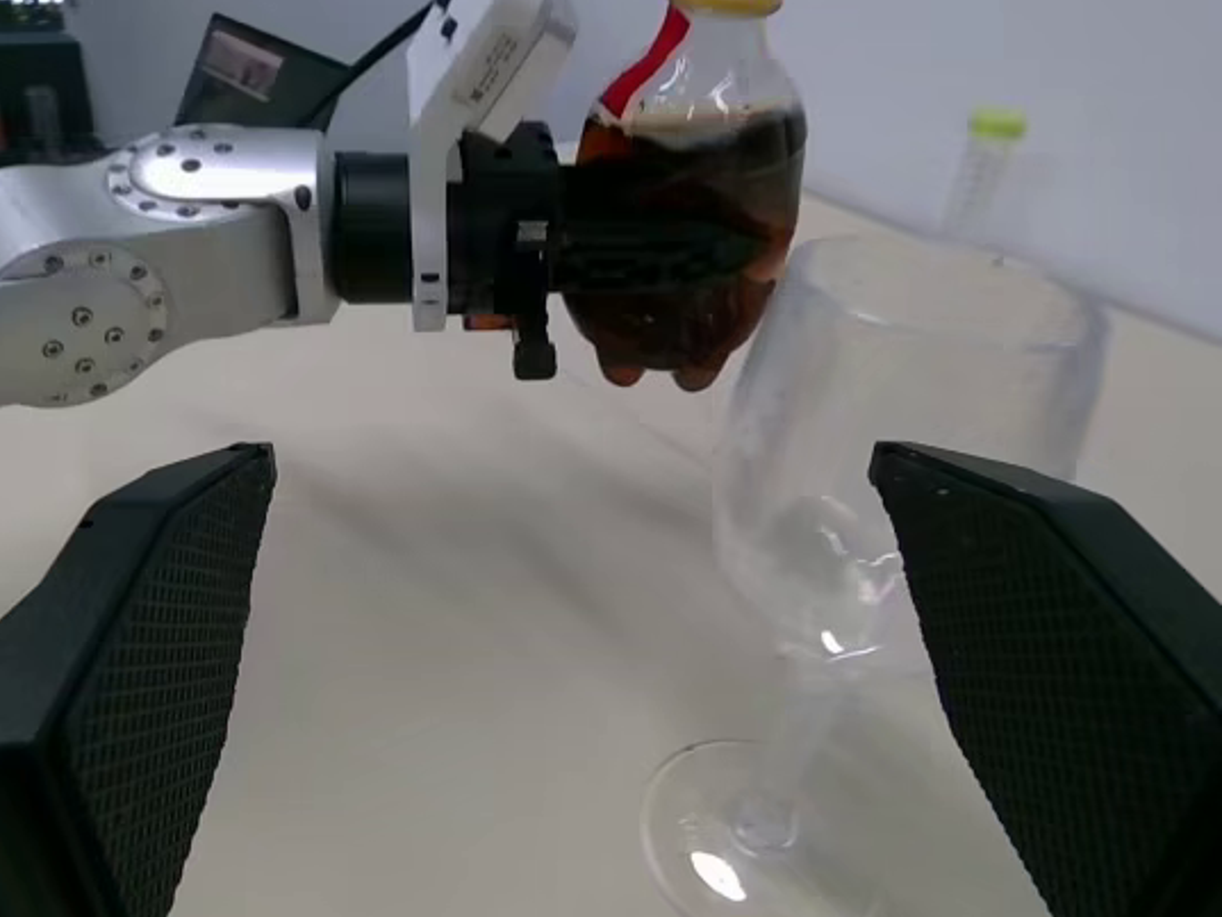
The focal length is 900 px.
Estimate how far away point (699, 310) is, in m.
0.288
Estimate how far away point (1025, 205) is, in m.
0.631
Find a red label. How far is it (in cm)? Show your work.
Pixel: (617, 96)
Endpoints: (610, 110), (683, 14)
Size in pixels = √((683 - 610)² + (110 - 14)²) = 121 px
Real size ≈ 3.2 cm
Distance from the camera = focal length · real size / size in pixels = 900 · 3.2 / 121 = 23.8 cm
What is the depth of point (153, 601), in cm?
7.0
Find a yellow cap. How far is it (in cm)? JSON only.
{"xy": [991, 124], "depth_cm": 61.8}
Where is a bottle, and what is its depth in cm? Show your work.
Pixel: (704, 124)
Endpoints: (580, 144), (802, 164)
Size in pixels = √((802 - 580)² + (164 - 144)²) = 223 px
Real size ≈ 6.6 cm
Distance from the camera = focal length · real size / size in pixels = 900 · 6.6 / 223 = 26.6 cm
